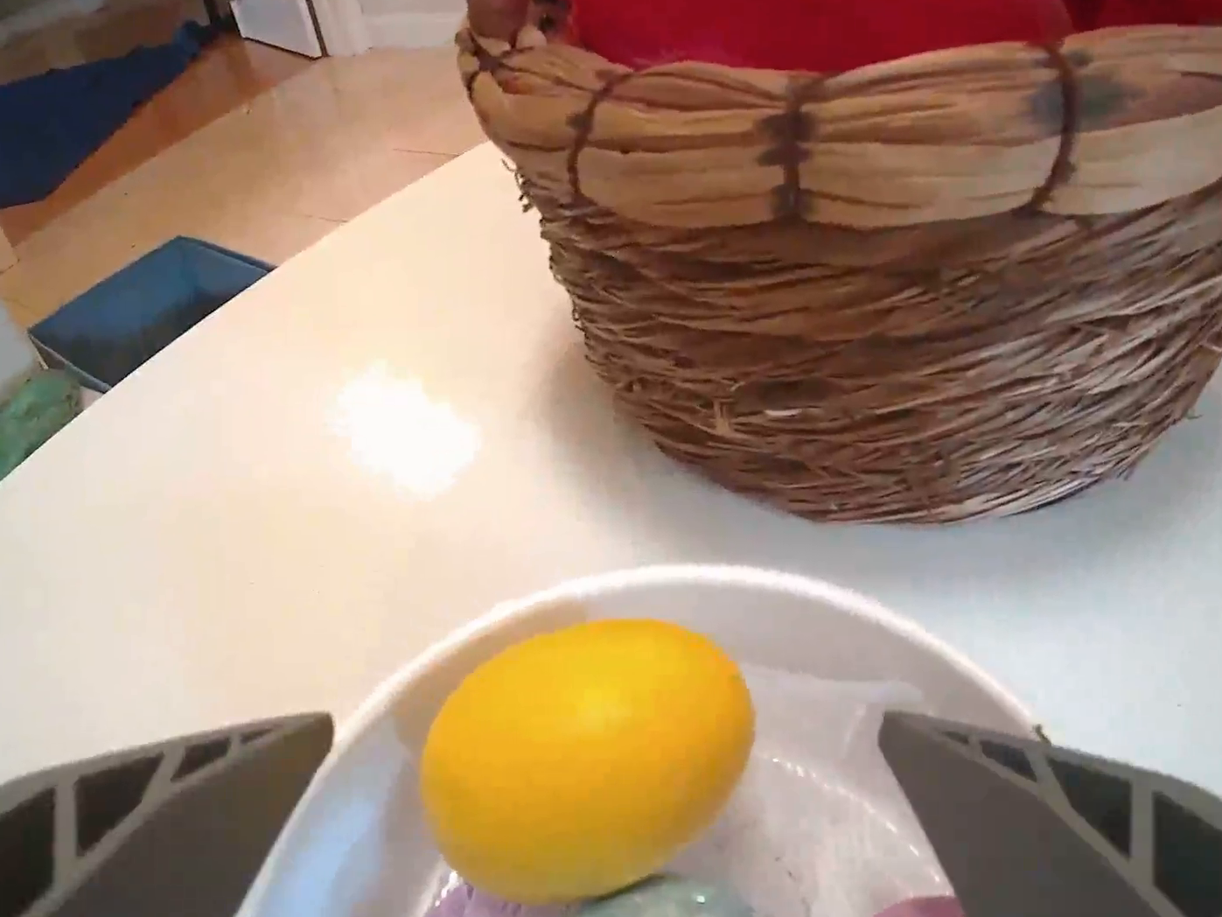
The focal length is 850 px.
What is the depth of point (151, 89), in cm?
317.8
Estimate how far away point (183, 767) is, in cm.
8.5
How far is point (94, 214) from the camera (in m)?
2.430
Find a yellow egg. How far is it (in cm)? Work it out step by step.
Location: (583, 754)
Opposite edges: (424, 803), (753, 717)
Span in pixels = sqrt((753 - 424)^2 + (803 - 717)^2) = 340 px
True span: about 5.1 cm
Distance = focal length * true span / span in pixels = 850 * 5.1 / 340 = 12.8 cm
